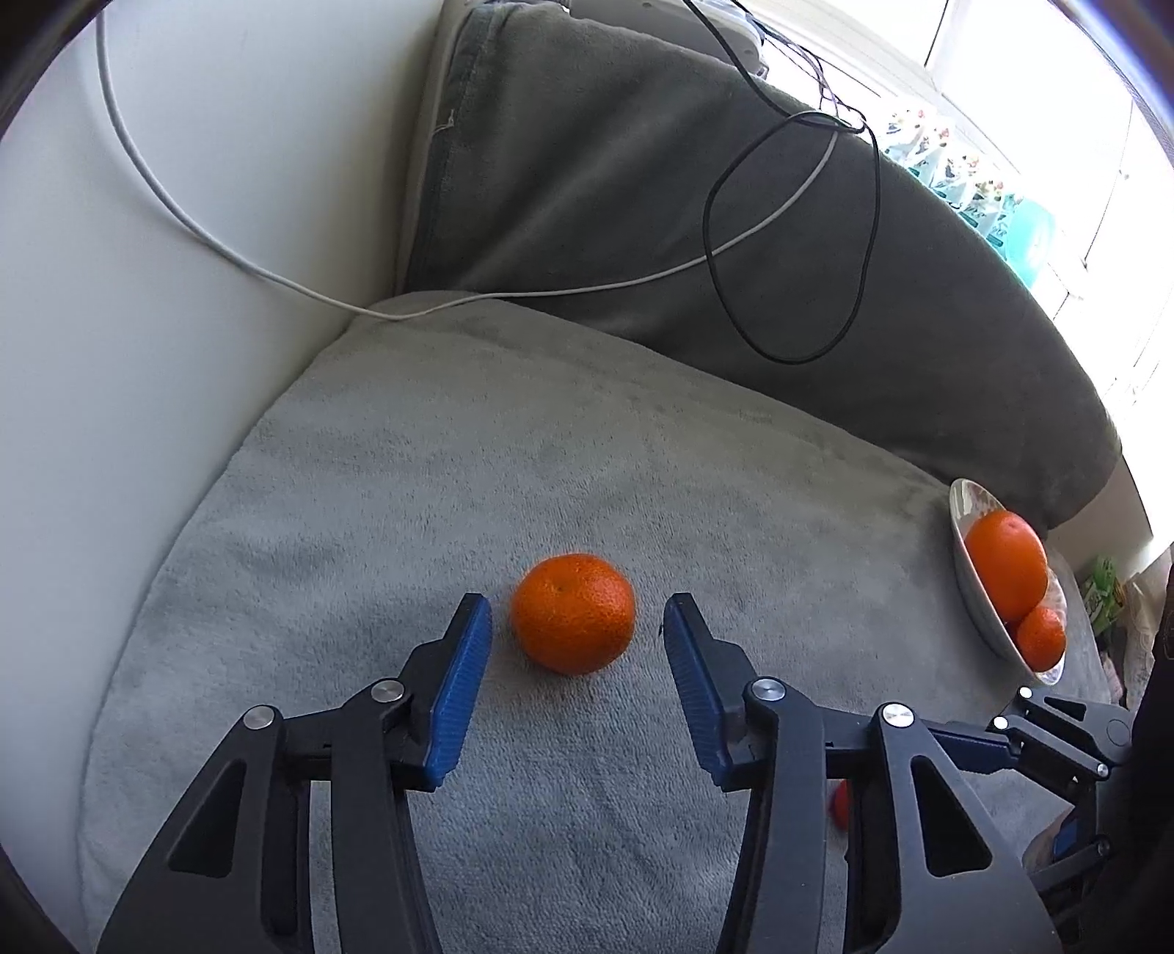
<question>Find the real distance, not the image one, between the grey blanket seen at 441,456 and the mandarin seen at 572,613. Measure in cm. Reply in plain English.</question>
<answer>Straight-line distance, the grey blanket seen at 441,456 to the mandarin seen at 572,613: 8.9cm.</answer>
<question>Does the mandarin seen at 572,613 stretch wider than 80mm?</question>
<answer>No.</answer>
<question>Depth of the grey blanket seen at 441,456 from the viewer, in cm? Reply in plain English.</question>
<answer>The distance from the camera to the grey blanket seen at 441,456 is 17.3cm.</answer>
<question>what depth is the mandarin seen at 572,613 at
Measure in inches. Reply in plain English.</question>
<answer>The mandarin seen at 572,613 has a depth from the camera of 4.7in.</answer>
